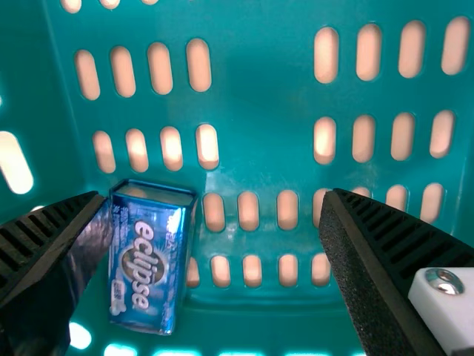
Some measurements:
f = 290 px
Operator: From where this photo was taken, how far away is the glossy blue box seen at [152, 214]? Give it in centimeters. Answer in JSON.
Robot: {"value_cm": 13.5}
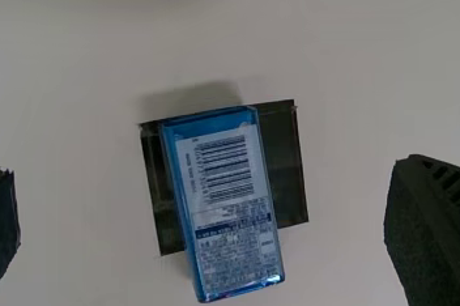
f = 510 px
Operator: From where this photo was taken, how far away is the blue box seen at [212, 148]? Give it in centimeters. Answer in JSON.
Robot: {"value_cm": 20.3}
